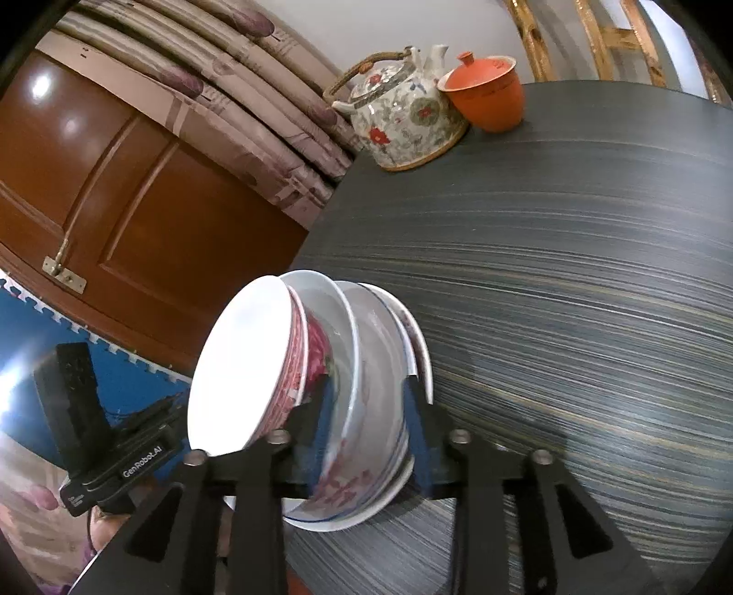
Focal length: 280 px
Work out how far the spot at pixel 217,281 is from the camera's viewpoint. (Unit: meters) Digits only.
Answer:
0.774
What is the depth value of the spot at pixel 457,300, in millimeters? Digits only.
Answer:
187
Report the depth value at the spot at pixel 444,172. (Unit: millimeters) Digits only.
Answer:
256
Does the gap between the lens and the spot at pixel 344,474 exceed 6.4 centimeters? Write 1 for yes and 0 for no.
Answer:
1
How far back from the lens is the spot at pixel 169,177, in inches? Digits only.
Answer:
23.2
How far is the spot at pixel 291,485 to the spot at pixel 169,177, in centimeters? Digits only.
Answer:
85.8
